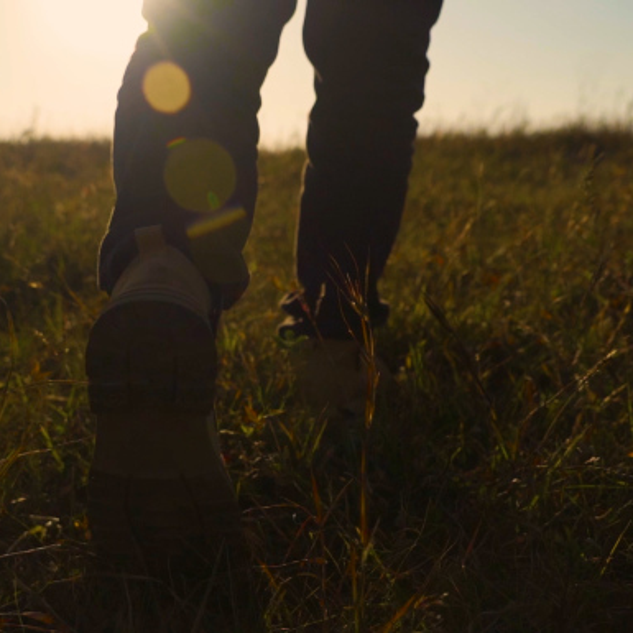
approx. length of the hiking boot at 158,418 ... 300 mm
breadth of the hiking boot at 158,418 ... 98 mm
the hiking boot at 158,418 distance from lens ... 857 mm
